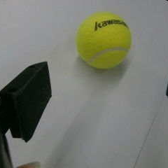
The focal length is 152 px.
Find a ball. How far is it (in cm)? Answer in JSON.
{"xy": [103, 39], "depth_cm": 15.8}
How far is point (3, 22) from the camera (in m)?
0.23
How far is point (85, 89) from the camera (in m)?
0.18
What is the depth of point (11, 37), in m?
0.21
